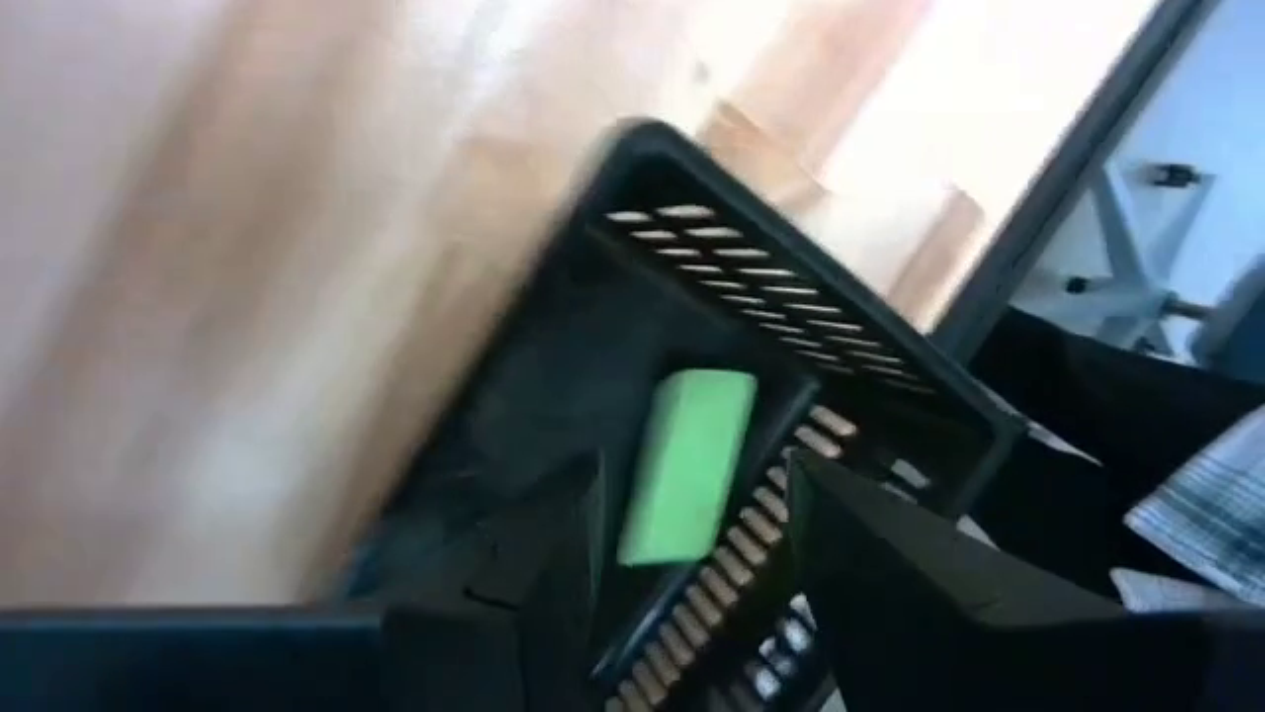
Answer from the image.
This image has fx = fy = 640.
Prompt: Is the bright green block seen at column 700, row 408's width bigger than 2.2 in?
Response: No.

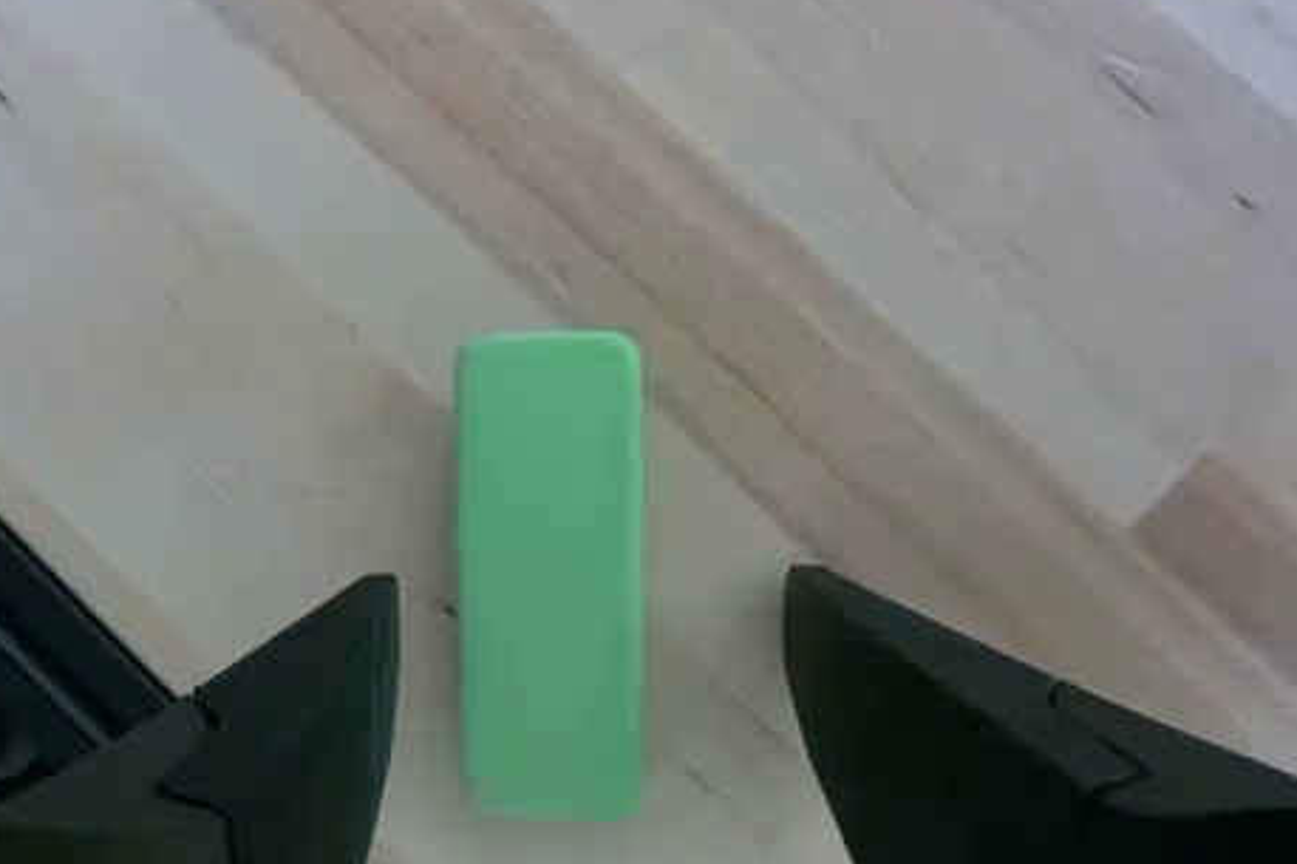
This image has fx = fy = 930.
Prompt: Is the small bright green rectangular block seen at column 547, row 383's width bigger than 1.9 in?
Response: No.

